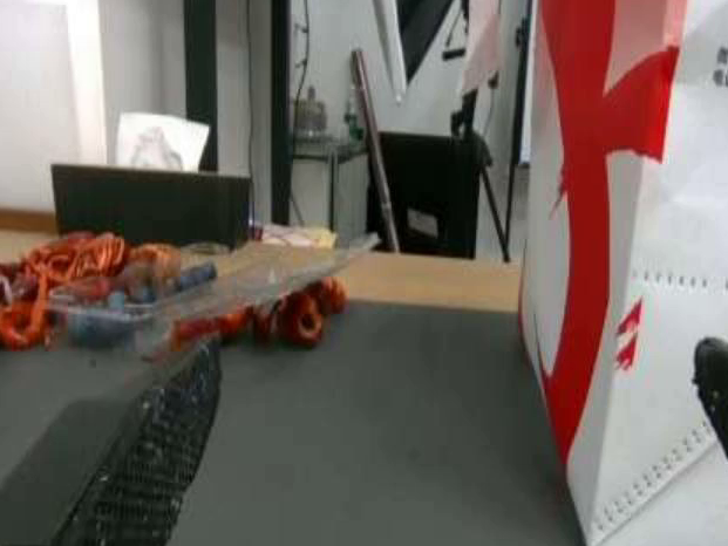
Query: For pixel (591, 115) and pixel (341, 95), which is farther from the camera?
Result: pixel (341, 95)
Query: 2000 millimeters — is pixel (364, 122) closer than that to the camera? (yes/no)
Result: no
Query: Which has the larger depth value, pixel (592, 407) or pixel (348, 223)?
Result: pixel (348, 223)
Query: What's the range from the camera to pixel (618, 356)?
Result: 230 millimeters
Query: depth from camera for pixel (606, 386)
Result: 238 millimeters
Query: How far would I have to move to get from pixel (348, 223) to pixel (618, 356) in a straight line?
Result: 2086 millimeters
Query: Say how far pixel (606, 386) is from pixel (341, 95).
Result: 2638 millimeters
